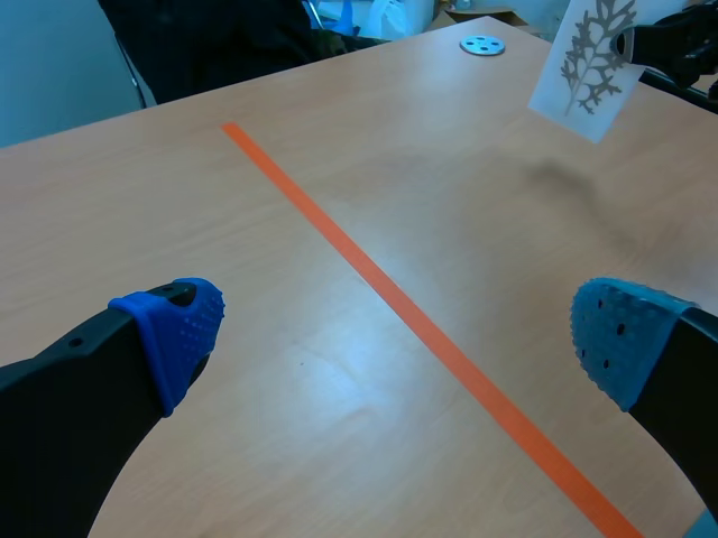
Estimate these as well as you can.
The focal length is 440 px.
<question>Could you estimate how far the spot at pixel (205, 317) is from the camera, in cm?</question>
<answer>10.2cm</answer>
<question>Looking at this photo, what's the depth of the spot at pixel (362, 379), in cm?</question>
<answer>32.8cm</answer>
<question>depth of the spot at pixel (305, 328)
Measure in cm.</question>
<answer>35.3cm</answer>
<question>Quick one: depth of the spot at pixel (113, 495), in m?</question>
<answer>0.274m</answer>
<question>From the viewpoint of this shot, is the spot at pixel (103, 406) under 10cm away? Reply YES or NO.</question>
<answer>YES</answer>
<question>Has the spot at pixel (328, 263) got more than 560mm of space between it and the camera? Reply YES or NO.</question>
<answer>NO</answer>
